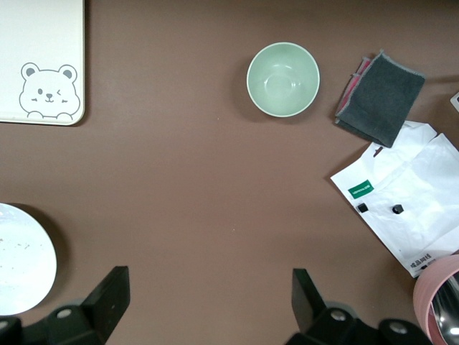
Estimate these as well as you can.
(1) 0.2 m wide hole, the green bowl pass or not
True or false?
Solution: True.
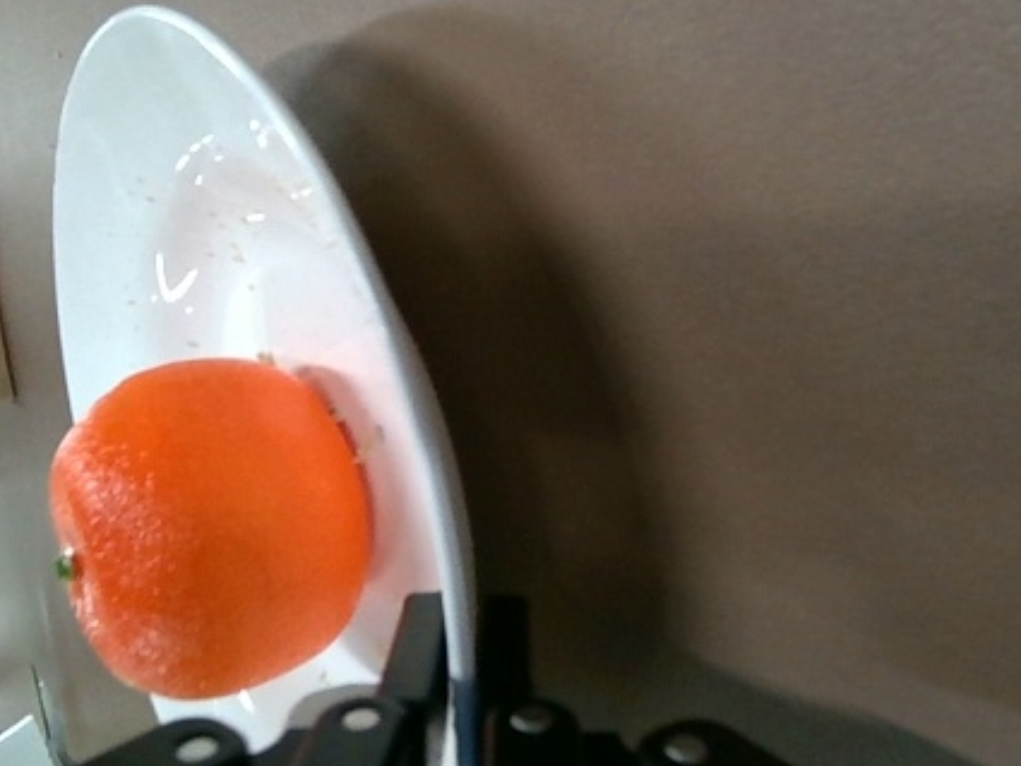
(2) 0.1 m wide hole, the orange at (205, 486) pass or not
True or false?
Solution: True.
